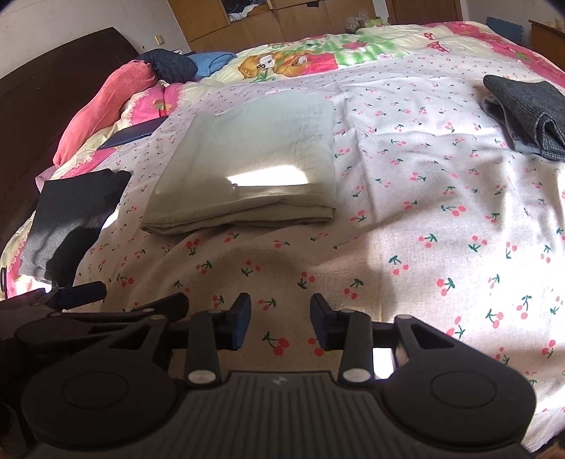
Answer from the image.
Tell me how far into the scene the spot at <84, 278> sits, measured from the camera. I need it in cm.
approximately 28.0 centimeters
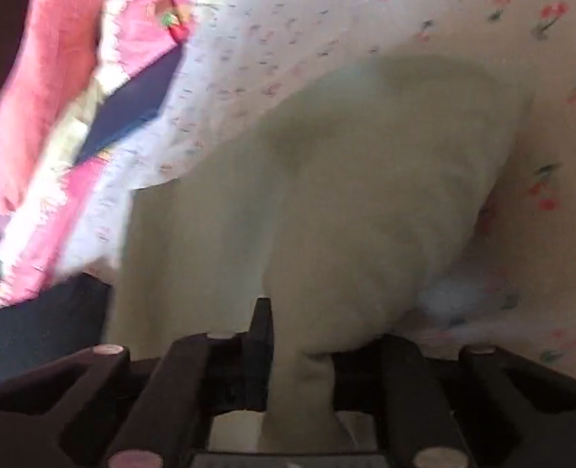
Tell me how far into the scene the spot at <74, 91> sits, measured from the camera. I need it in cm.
approximately 81.0 centimeters
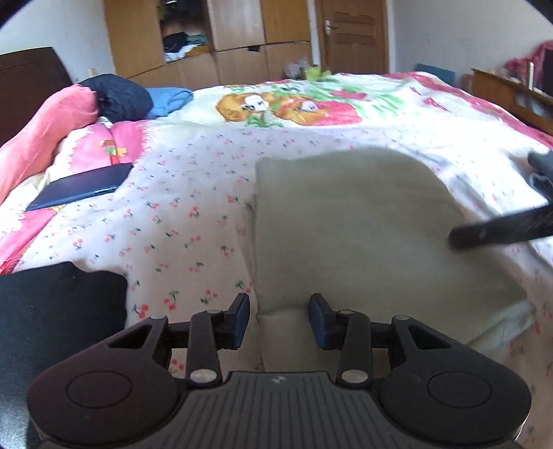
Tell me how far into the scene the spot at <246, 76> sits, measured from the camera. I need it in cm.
approximately 182.9 centimeters
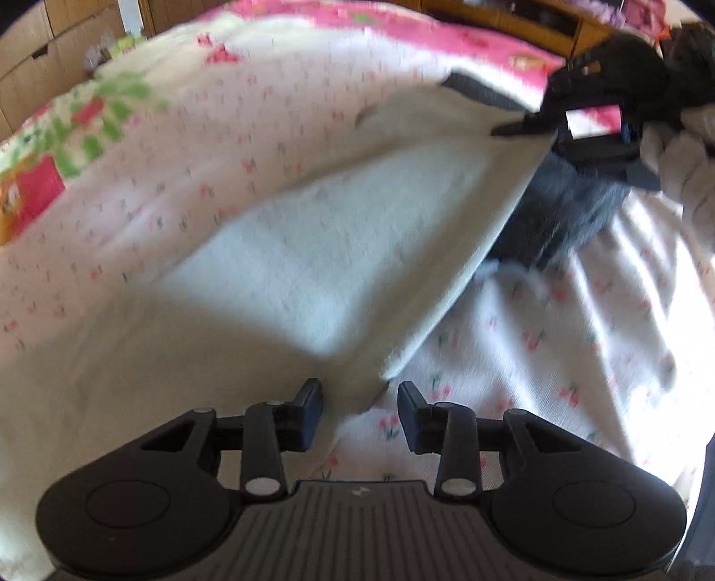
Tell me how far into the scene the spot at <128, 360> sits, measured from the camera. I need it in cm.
approximately 15.6 centimeters
